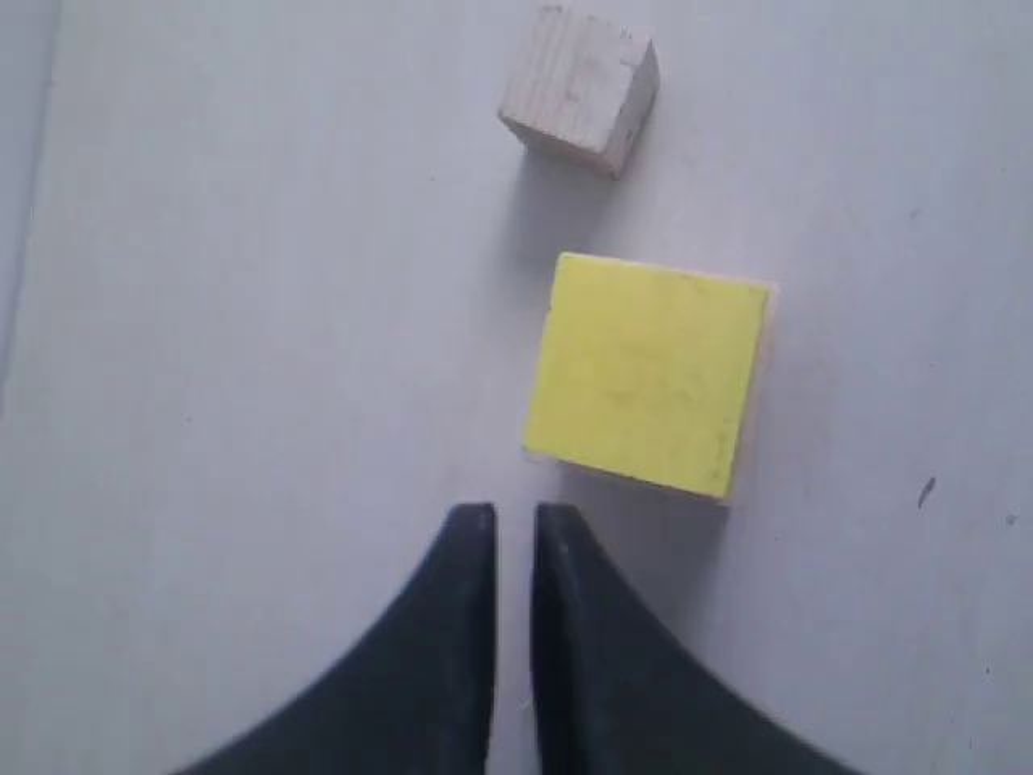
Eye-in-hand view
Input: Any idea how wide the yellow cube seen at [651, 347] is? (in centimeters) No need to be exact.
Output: About 6 centimeters
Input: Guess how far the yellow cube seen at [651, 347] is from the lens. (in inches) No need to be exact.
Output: About 9 inches
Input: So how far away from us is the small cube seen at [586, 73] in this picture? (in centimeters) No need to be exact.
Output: About 32 centimeters
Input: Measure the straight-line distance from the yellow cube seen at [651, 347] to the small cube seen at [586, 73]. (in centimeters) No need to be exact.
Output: About 15 centimeters
